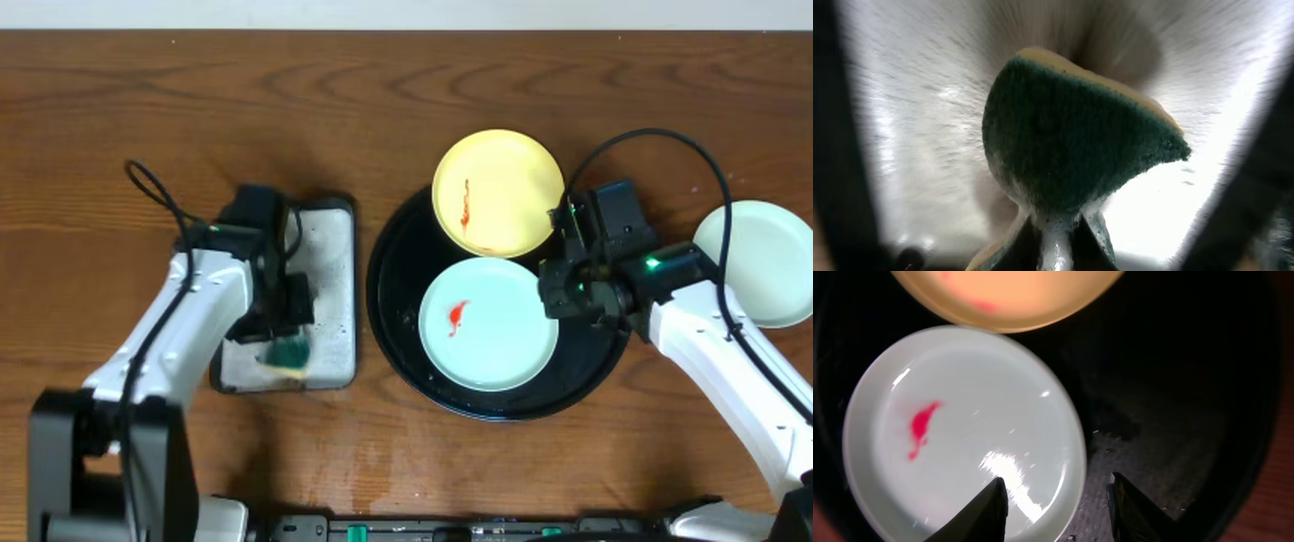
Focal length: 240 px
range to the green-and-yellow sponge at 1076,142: 78 mm
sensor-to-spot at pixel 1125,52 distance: 102 mm
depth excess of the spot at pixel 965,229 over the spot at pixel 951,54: 43 mm
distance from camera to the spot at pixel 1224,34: 101 mm
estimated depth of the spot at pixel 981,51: 102 mm
